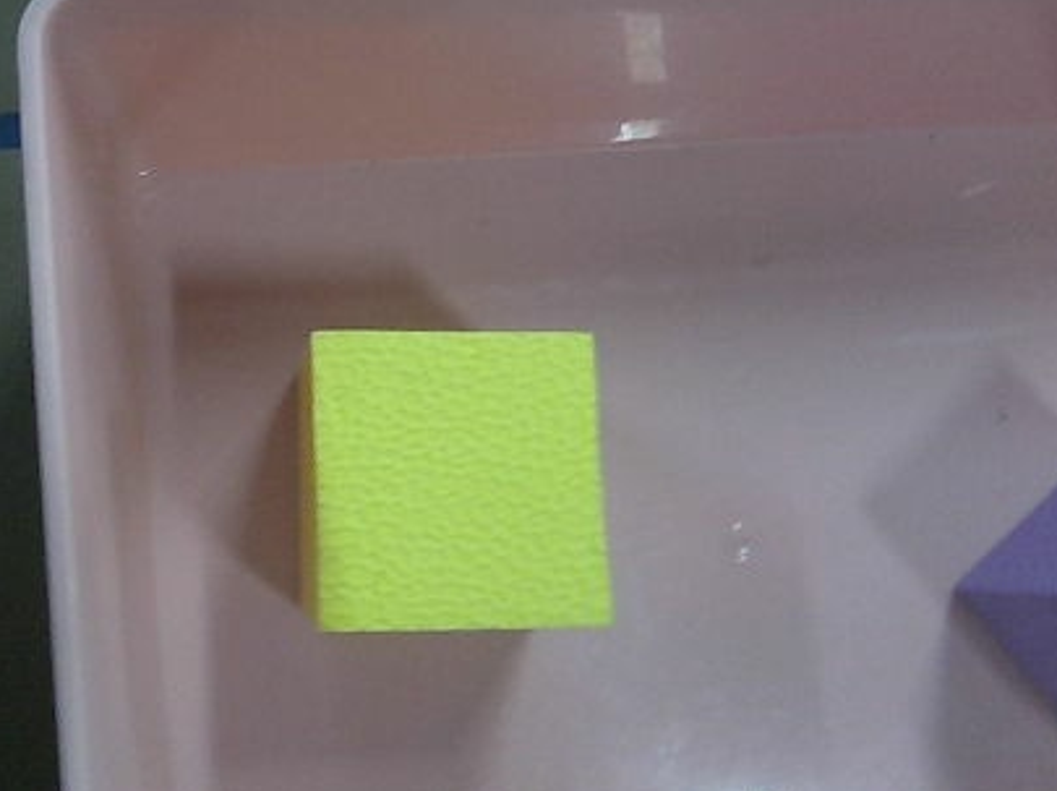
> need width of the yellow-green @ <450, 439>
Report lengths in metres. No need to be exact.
0.06 metres
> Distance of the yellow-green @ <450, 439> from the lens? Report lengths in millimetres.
255 millimetres
